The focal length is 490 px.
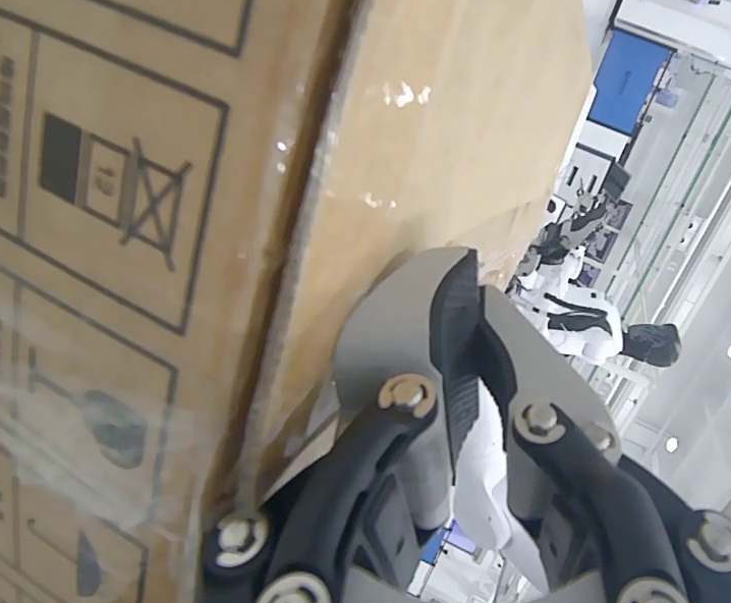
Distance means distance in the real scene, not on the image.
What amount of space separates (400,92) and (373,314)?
0.040 m

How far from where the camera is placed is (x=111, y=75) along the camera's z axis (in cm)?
6.8

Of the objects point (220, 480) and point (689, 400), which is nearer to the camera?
point (220, 480)

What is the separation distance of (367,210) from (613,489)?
0.058 metres

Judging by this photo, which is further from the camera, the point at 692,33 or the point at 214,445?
the point at 692,33

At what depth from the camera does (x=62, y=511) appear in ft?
0.329

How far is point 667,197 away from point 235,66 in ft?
23.358

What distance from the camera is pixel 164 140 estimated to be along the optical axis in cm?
6.7

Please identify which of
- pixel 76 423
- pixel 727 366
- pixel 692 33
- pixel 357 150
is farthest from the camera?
pixel 727 366

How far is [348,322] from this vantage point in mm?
94

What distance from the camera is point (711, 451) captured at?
5352 mm

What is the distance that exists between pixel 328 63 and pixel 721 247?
23.376ft

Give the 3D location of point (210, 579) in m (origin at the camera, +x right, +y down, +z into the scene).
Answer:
(-0.022, 0.039, 0.073)

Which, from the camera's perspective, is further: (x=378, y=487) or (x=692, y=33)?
(x=692, y=33)

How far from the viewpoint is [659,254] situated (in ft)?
19.971

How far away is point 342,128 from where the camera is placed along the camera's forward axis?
6.5cm

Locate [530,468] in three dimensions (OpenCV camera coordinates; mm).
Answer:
(27, 28, 77)

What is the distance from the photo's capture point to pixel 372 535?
77mm

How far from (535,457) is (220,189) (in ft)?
0.200

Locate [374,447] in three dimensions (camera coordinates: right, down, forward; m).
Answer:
(0.001, 0.023, 0.079)

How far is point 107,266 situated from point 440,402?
55 mm

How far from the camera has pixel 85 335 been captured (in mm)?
84

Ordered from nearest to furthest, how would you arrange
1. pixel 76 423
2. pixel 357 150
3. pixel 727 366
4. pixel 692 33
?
pixel 357 150
pixel 76 423
pixel 692 33
pixel 727 366
